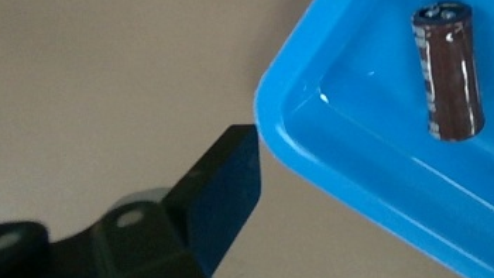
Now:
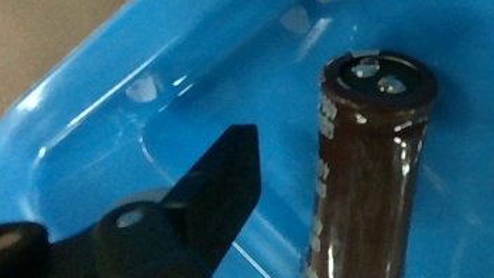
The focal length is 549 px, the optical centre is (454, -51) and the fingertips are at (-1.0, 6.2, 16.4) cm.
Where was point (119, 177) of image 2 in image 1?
[314, 112]
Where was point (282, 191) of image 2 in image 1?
[403, 100]
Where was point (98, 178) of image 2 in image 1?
[304, 113]
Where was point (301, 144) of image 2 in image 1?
[408, 68]
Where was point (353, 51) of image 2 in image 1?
[423, 5]
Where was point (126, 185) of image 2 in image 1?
[318, 116]
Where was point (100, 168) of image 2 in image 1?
[304, 108]
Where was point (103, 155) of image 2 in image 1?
[304, 101]
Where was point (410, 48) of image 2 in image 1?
out of view
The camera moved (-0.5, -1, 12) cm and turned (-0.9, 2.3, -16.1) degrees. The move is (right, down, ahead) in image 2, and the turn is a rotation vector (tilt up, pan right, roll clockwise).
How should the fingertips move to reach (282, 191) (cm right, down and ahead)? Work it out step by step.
Match in image 1: (403, 100)
Lens distortion: small
With the camera's turn undone = (403, 100) rotated by (0.9, -2.3, 16.1) degrees = (342, 69)
Parallax in y = 69 - 191 = -122 px
Pixels from centre = 69 - (-51) = 120 px
Depth = (focal length * move down - pixels from centre * move ahead) / parallax = (549 * (-1) - 120 * 12) / (-122) = (-549 - 1440) / (-122) = -1989 / (-122) = 16.3 cm
Right of the camera = (x - centre x) * depth / focal length = (282 - 454) * 16.3 / 549 = -5.1 cm
Down from the camera = (y - centre y) * depth / focal length = (191 - (-51)) * 16.3 / 549 = 7.2 cm
Offset = (right, down, depth) - fingertips = (-5.1, 7.2, 16.3) - (-1.0, 6.2, 16.4) = (-4.1, 1.0, -0.1) cm
Between the fingers? maybe
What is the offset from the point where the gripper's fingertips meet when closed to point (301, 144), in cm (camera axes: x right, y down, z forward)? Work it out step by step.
Match in image 1: (408, 68)
Lens distortion: small
With the camera's turn undone = (408, 68) rotated by (0.9, -2.3, 16.1) degrees = (356, 39)
Parallax in y = 39 - 144 = -105 px
Pixels from centre = 39 - (-51) = 90 px
Depth = (focal length * move down - pixels from centre * move ahead) / parallax = (549 * (-1) - 90 * 12) / (-105) = (-549 - 1080) / (-105) = -1629 / (-105) = 15.5 cm
Right of the camera = (x - centre x) * depth / focal length = (301 - 454) * 15.5 / 549 = -4.3 cm
Down from the camera = (y - centre y) * depth / focal length = (144 - (-51)) * 15.5 / 549 = 5.5 cm
Offset = (right, down, depth) - fingertips = (-4.3, 5.5, 15.5) - (-1.0, 6.2, 16.4) = (-3.3, -0.7, -0.9) cm
Between the fingers? maybe
